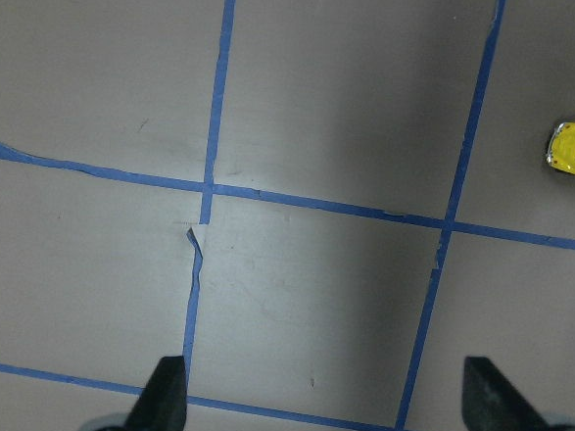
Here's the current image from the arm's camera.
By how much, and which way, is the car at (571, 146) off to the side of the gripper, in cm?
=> Right 24.7 cm
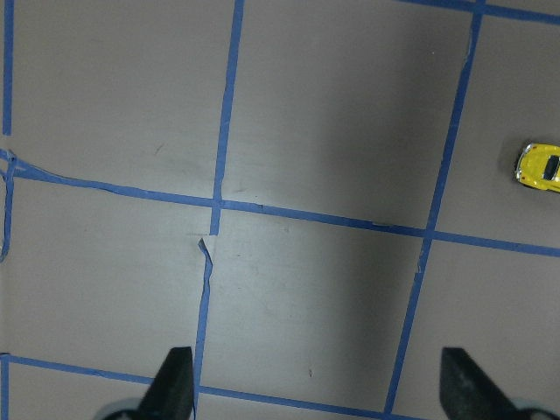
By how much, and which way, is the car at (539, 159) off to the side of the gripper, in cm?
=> Right 25.1 cm
